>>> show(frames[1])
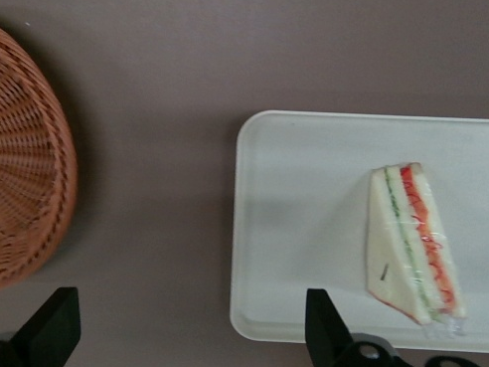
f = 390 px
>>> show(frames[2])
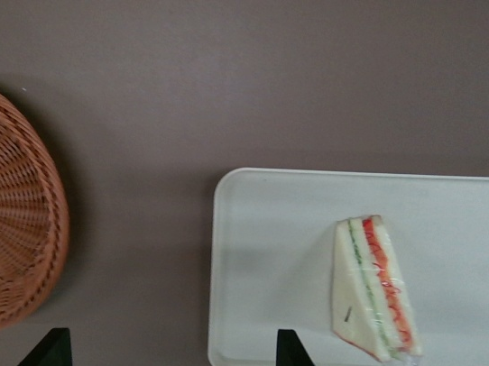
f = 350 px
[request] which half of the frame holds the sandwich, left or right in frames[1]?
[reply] Right.
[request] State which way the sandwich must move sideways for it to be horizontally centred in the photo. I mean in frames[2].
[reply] Left.
